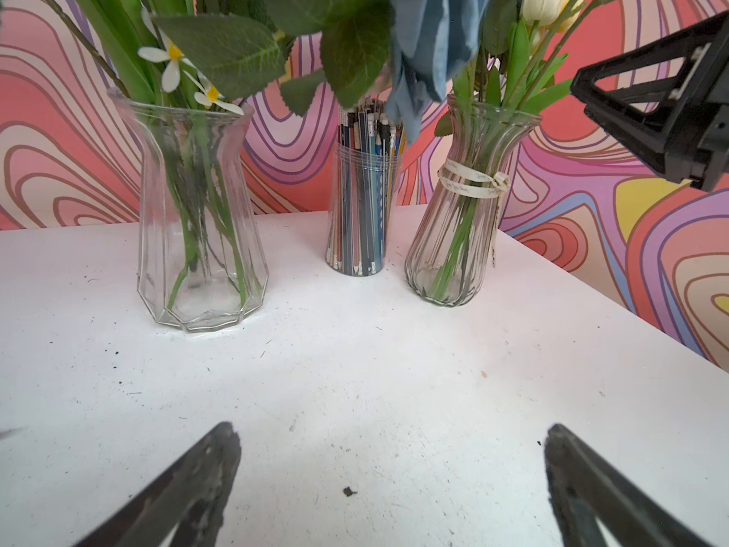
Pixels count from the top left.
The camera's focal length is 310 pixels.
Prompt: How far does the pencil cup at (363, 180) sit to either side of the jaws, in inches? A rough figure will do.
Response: left 1 inch

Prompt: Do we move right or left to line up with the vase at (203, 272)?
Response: left

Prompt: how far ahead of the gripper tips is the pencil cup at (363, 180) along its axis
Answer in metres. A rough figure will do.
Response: 0.29 metres

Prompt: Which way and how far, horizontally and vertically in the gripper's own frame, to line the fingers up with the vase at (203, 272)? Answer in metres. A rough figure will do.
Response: left 0.16 metres and down 0.04 metres

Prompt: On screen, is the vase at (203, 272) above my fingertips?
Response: yes

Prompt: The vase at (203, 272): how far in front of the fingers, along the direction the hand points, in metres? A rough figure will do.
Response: 0.18 metres

